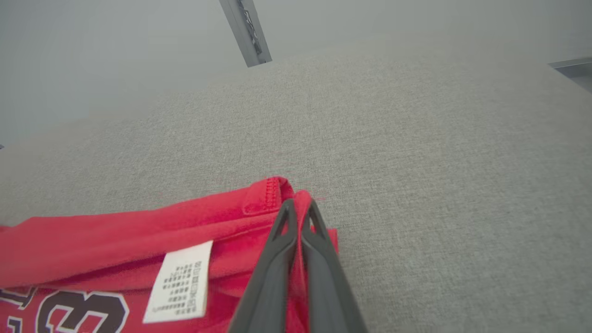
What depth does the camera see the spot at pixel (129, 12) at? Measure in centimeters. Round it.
51 centimeters from the camera.

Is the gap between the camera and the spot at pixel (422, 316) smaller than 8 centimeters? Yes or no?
no

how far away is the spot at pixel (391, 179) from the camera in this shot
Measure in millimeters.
Maybe 158 millimeters.

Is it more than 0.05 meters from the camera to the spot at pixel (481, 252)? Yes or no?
yes

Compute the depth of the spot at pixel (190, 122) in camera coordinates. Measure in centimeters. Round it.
26 centimeters, roughly.

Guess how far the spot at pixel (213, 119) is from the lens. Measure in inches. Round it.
The camera is 10 inches from the spot at pixel (213, 119).

